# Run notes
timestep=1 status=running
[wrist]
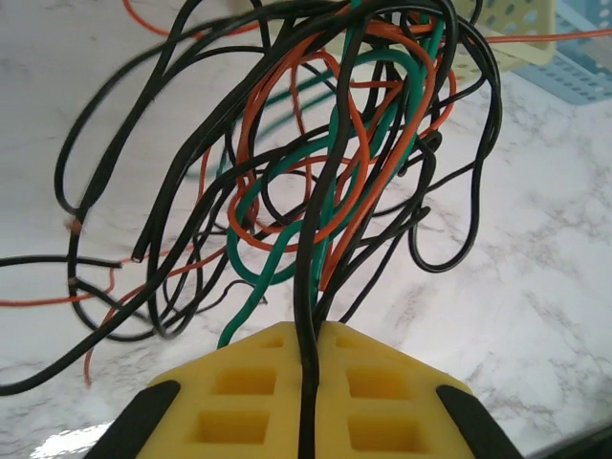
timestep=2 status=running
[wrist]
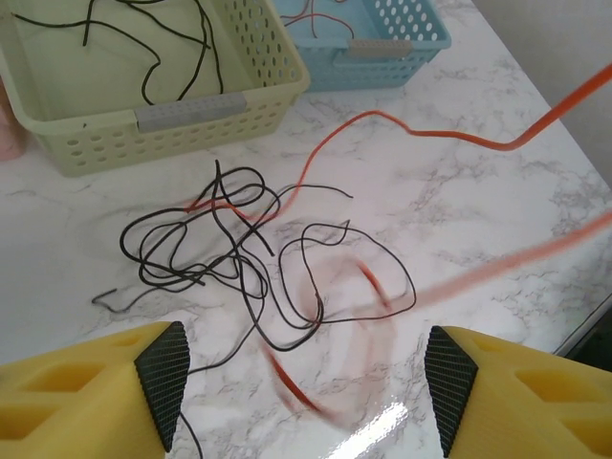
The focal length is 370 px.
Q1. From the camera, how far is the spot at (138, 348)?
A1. 7.6 cm

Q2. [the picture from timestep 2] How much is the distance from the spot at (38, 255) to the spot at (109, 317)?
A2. 7.0 cm

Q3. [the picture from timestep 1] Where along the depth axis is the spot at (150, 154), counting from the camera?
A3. 21.4 cm

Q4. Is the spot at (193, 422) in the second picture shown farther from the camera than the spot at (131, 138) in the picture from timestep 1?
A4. yes

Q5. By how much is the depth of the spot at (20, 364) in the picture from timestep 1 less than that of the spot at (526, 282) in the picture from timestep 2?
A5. 24.6 cm

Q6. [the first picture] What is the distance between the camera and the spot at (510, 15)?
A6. 27.7 cm

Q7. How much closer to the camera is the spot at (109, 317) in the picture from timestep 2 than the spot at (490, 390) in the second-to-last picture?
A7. 6.6 cm

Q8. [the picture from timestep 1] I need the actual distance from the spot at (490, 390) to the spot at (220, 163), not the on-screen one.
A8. 31.0 cm

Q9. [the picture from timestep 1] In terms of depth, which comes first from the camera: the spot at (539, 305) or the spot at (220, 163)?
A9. the spot at (220, 163)

